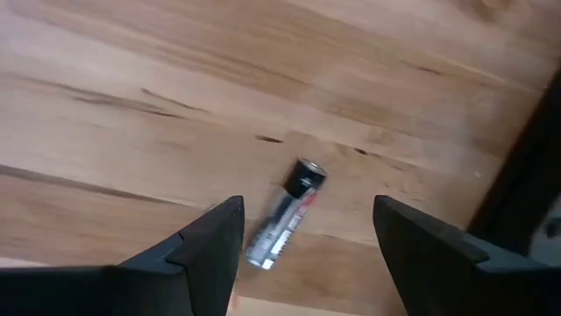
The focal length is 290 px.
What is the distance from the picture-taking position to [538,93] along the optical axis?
122 millimetres

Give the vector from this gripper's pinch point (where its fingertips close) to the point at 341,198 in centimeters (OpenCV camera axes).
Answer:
(1.5, 0.0, 2.3)

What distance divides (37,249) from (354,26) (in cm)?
16.8

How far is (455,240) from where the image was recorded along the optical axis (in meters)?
0.070

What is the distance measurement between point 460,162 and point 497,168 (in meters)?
0.019

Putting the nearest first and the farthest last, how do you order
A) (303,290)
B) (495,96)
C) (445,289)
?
(445,289) < (495,96) < (303,290)

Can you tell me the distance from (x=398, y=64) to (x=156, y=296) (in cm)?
11.1

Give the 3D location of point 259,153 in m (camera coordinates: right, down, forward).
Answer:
(-0.011, -0.003, 0.121)

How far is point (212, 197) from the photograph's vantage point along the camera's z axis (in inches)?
4.98

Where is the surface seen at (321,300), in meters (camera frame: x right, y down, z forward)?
(0.019, 0.077, 0.154)

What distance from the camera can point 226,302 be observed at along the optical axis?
8.6 centimetres

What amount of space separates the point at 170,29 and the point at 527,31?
13.8 centimetres

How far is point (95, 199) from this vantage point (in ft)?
0.401

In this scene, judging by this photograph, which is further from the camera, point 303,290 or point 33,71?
point 303,290

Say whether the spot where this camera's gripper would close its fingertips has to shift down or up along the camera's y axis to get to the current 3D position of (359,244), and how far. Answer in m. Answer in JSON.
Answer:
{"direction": "down", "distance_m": 0.024}

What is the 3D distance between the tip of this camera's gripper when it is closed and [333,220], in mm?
32

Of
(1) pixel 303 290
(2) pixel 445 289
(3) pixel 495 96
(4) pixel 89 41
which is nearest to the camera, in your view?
(2) pixel 445 289

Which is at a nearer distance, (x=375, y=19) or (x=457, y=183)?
(x=375, y=19)

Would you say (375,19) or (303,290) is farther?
(303,290)

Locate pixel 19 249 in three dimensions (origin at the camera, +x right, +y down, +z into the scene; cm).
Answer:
(-12.0, 4.1, 12.7)

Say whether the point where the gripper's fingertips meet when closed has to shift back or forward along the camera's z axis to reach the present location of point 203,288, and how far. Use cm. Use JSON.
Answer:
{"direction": "back", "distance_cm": 4.3}

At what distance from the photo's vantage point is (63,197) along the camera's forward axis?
0.121 m

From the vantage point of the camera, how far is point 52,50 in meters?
0.100

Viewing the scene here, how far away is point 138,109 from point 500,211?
16.5 centimetres

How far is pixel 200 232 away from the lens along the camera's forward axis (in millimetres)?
74

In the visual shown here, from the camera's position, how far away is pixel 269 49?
107 millimetres
